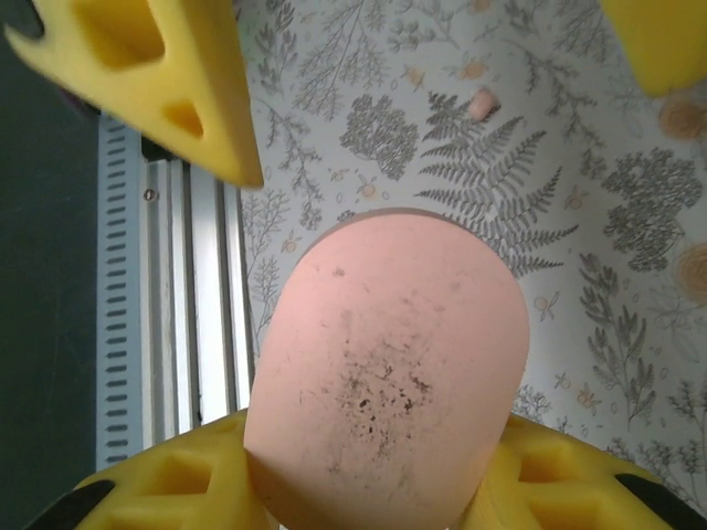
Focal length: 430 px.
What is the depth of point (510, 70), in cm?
32.0
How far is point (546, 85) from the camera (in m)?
0.31
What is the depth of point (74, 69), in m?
0.06
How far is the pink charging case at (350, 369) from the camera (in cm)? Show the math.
Physical span ≈ 4.0 cm
Edge pixels: (262, 350), (512, 406)
Span in pixels = √((512 - 262)² + (406 - 350)²) = 256 px
Distance = focal length × physical span / span in pixels = 430 × 4.0 / 256 = 6.7 cm
